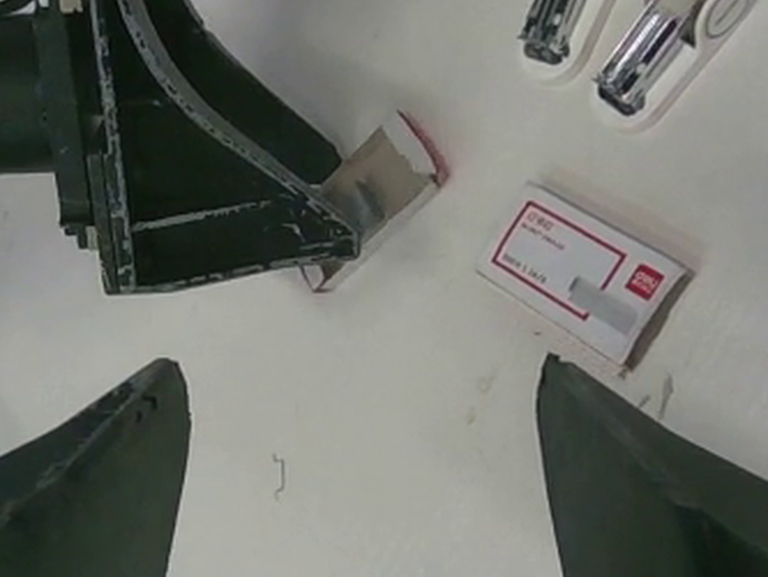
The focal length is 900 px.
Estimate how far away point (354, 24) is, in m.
0.41
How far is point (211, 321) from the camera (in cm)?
42.5
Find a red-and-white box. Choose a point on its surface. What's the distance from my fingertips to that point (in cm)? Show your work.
Where the fingertips would meet: at (363, 378), depth ≈ 14.9 cm
Red-and-white box: at (591, 278), depth ≈ 30.7 cm
Ahead = object depth - fingertip depth = 30.7 - 14.9 = 15.8 cm
Right of the fingertips ≈ 7.6 cm
Down from the fingertips ≈ -1.5 cm
Total distance = √(ahead² + right² + down²) = √(15.8² + 7.6² + (-1.5)²) = 17.6 cm
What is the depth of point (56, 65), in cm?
28.0
